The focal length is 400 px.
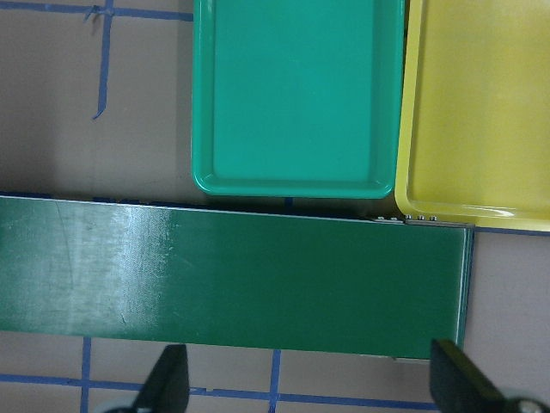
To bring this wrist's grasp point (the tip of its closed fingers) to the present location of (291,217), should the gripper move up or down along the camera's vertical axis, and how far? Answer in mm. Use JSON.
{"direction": "up", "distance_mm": 46}

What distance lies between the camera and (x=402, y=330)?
1.477 feet

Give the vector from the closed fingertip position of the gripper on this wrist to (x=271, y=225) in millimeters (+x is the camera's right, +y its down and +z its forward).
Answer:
(-18, -36, 282)

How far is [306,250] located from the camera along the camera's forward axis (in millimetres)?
445

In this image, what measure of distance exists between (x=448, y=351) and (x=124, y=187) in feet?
1.509

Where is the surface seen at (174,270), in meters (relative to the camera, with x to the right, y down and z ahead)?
(-0.115, 0.072, 0.448)

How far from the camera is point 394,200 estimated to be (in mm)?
512

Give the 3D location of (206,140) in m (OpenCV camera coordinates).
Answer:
(-0.087, -0.082, 0.497)

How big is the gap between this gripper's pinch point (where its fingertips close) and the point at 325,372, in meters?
0.397

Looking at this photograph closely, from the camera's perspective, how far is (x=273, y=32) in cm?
50.0

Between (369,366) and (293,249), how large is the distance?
0.205m

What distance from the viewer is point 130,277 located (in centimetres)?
44.8

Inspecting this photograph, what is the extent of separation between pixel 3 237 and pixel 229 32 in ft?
1.165

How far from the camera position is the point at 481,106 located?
0.507 meters

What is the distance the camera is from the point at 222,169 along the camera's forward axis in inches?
19.98

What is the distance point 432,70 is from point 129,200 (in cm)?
41.8

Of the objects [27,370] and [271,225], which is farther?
[27,370]

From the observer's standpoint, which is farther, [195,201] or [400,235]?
[195,201]

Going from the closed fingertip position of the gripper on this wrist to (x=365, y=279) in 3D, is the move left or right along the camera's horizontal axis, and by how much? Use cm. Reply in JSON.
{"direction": "right", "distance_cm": 8.8}

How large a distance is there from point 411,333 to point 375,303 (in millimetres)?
53

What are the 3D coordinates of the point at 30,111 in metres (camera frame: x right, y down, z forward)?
(-0.312, -0.121, 0.505)

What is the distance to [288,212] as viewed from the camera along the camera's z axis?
512 millimetres

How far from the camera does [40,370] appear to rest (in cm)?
52.0

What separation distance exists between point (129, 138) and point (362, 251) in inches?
12.59

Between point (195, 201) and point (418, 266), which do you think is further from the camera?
point (195, 201)
